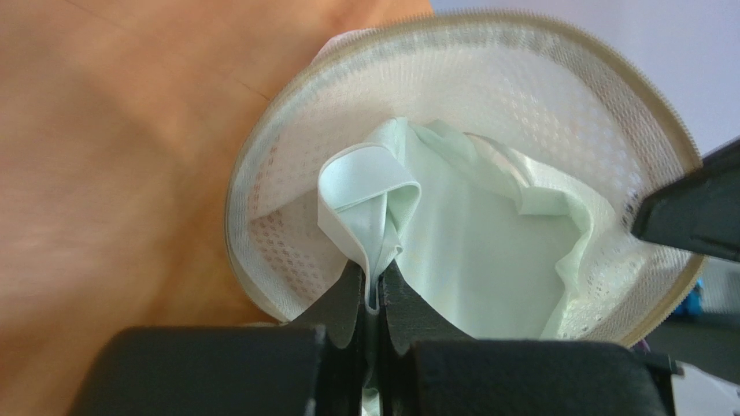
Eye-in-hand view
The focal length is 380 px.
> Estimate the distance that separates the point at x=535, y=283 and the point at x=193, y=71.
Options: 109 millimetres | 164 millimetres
164 millimetres
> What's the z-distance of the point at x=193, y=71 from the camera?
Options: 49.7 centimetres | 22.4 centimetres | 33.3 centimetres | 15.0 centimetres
15.0 centimetres
